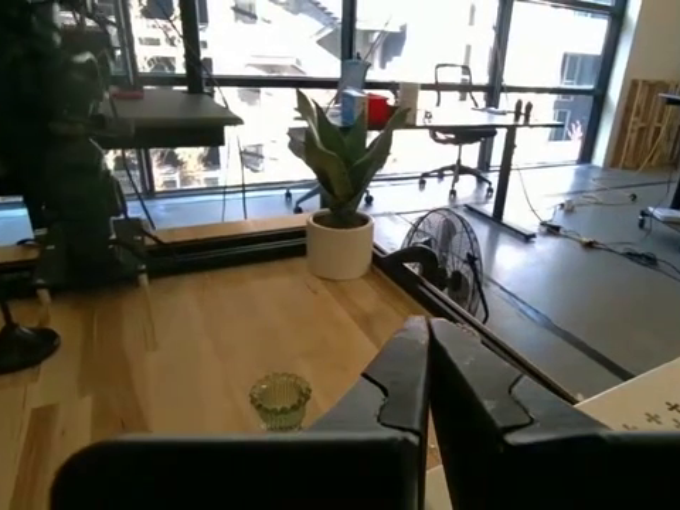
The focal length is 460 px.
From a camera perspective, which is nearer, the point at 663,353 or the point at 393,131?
the point at 393,131

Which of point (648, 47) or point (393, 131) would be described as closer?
point (393, 131)

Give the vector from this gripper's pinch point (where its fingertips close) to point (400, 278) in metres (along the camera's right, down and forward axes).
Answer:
(0.062, 0.014, 0.524)

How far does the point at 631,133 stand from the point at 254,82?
13.776 ft

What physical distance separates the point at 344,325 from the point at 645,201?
437.9 centimetres

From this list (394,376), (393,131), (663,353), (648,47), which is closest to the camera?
(394,376)

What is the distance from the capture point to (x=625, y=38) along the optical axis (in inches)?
179.71

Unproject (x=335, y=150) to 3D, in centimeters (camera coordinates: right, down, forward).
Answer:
(-0.4, -12.9, 57.3)

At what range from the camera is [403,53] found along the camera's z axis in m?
3.879

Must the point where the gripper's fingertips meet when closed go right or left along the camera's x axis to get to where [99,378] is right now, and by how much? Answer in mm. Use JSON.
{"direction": "left", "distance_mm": 244}

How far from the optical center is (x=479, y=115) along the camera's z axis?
114.48 inches

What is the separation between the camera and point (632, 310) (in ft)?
7.307

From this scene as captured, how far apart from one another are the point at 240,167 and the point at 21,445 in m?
3.413

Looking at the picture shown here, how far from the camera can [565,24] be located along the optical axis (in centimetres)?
440.8

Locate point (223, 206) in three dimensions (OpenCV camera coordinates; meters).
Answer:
(-0.830, -0.353, 3.422)

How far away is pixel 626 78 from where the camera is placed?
463.6cm

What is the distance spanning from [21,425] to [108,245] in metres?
0.264

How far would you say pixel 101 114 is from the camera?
50.8cm

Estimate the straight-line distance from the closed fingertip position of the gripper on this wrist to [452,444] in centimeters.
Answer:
3.2

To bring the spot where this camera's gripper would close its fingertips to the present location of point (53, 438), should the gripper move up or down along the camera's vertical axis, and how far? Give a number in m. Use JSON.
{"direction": "down", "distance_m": 0.126}

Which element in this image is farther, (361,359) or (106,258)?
(106,258)

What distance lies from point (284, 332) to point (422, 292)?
0.605 ft

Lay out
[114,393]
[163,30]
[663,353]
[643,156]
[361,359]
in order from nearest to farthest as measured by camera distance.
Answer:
[114,393] → [361,359] → [663,353] → [163,30] → [643,156]

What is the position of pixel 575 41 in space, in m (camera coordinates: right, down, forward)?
(2.461, -2.230, 4.517)

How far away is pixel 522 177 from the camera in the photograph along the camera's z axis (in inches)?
176.24

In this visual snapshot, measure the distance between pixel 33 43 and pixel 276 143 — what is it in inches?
129.97

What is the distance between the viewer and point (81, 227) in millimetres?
588
